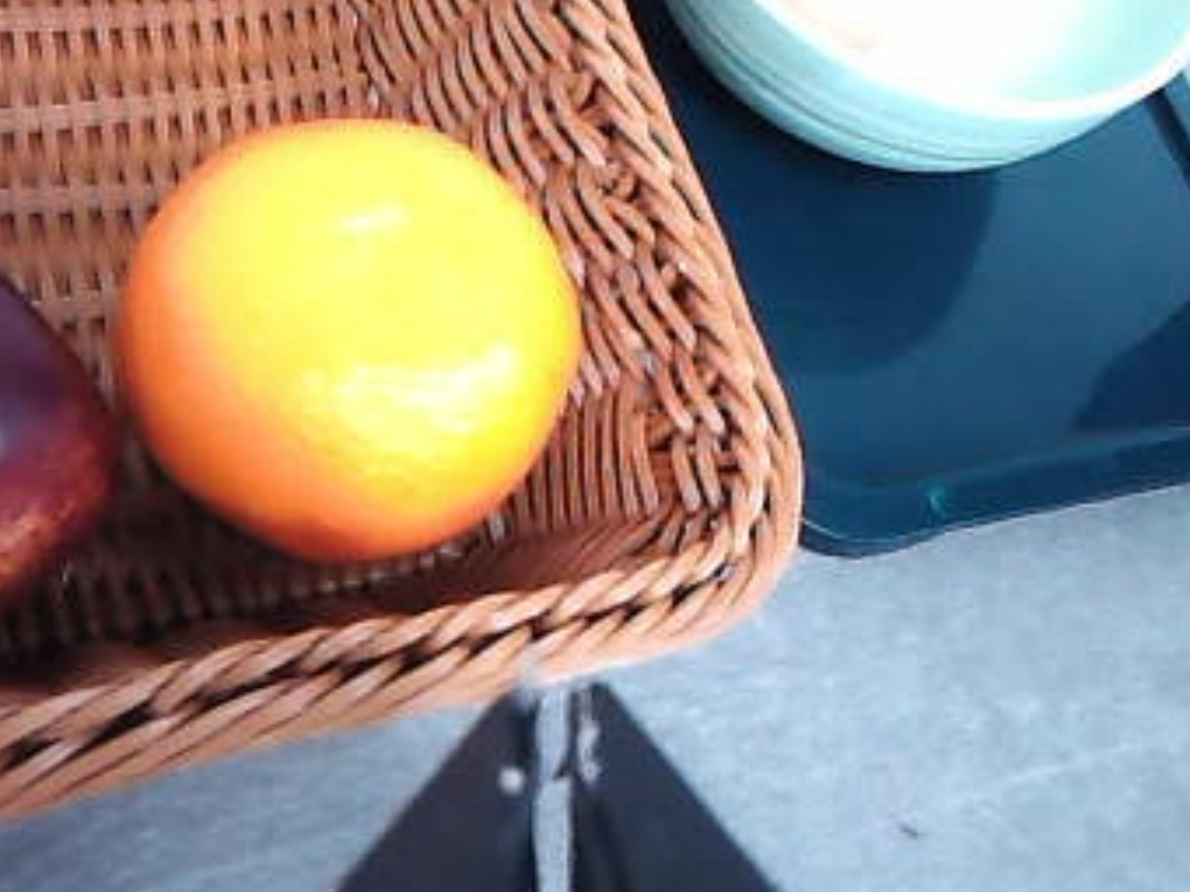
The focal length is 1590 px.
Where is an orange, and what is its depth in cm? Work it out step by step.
Position in the image: (351, 306)
Opposite edges: (144, 233), (548, 435)
Apparent size = sqrt((548 - 144)^2 + (435 - 233)^2) = 452 px
Actual size ≈ 7.3 cm
Depth = focal length * actual size / apparent size = 1590 * 7.3 / 452 = 25.7 cm
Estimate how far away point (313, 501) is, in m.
0.248
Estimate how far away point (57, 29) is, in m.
0.329
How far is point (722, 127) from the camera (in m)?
0.380
